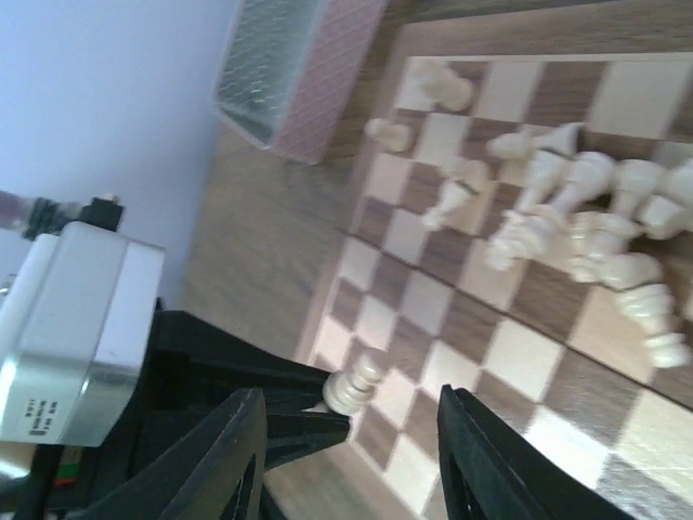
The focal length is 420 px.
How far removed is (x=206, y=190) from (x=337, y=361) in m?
0.381

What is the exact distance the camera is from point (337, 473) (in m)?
0.313

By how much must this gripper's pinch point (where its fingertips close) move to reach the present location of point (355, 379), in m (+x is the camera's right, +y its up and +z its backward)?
(0.003, -0.009, -0.059)

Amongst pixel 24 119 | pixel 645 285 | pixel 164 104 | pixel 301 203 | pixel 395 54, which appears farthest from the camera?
pixel 164 104

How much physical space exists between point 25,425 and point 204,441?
0.058 m

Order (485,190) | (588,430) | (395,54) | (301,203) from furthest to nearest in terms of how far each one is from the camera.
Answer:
1. (301,203)
2. (395,54)
3. (485,190)
4. (588,430)

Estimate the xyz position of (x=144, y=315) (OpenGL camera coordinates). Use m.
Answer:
(-0.047, -0.013, -0.098)

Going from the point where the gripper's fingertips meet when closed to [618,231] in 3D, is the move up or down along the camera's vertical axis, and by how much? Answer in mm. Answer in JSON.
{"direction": "up", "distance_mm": 45}

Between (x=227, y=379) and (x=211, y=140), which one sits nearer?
(x=227, y=379)

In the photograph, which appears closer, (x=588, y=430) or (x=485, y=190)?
(x=588, y=430)

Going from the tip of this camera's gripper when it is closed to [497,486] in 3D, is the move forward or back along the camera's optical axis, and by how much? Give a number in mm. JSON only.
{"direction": "back", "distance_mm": 30}

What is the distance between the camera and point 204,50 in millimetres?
596

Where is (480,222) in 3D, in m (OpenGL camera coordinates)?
(0.070, 0.019, -0.216)

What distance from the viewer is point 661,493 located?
0.485 ft

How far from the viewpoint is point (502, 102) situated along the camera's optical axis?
215 millimetres

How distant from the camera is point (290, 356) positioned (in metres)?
0.377

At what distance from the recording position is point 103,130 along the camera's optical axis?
55.4 centimetres

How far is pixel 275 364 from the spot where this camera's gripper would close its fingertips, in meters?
0.077

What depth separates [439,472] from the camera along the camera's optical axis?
21.9 centimetres

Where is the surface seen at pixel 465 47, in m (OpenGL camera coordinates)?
(0.068, 0.120, -0.237)

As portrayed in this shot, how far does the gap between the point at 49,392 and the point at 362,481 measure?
215mm

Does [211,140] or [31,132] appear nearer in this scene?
[31,132]

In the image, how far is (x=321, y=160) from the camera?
37.6cm

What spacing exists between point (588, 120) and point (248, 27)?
38.6 cm

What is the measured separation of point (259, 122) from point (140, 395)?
1.295 ft

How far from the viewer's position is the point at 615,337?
0.164m

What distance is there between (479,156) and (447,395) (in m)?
0.165
